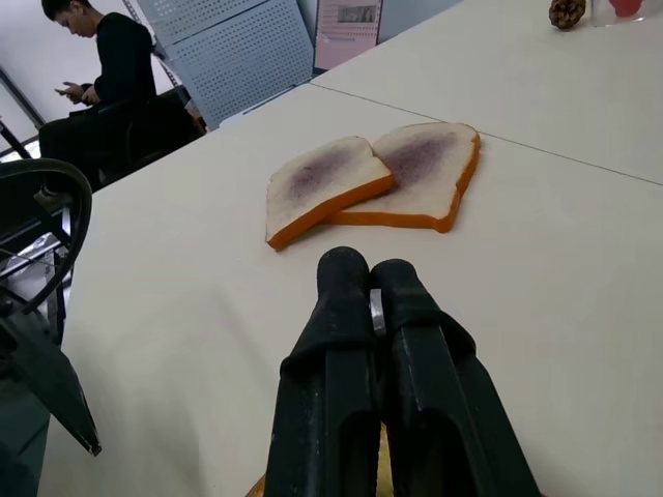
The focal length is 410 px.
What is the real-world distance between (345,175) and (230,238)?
0.396 feet

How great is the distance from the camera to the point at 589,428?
0.535 feet

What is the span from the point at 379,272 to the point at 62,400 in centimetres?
14.5

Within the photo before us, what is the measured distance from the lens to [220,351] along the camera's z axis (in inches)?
10.41

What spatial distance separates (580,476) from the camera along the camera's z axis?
0.496 ft

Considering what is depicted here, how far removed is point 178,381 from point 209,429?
0.157 feet

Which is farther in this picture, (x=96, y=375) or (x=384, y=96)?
(x=384, y=96)

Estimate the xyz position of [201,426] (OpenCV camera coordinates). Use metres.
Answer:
(-0.069, 0.098, 0.225)

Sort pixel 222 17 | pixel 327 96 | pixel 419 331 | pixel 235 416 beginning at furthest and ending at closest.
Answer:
pixel 222 17 > pixel 327 96 > pixel 235 416 > pixel 419 331

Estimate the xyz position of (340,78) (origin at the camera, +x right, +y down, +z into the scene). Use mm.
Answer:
(23, -274, 647)

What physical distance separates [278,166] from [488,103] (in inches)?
9.04

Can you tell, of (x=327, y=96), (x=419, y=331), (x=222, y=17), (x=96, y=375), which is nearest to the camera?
(x=419, y=331)

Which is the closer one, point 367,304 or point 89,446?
point 367,304

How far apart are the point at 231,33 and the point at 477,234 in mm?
1295

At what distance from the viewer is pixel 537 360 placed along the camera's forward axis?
0.191 metres

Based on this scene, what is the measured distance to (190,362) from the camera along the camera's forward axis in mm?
266

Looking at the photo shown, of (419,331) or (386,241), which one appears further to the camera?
(386,241)

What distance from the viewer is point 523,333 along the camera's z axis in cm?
20.2

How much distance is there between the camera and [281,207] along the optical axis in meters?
0.353

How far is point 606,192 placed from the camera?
258 mm

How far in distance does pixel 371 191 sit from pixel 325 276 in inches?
9.27

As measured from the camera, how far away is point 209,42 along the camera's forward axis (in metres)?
1.280

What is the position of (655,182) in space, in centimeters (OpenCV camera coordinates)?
(20.5, -4.2, 25.0)
